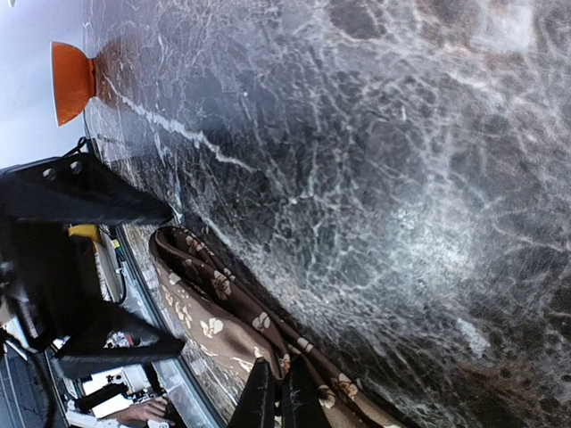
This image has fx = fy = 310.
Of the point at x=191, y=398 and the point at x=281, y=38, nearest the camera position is the point at x=281, y=38.
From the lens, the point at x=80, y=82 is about 0.301 m away.
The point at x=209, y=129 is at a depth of 0.102 m.
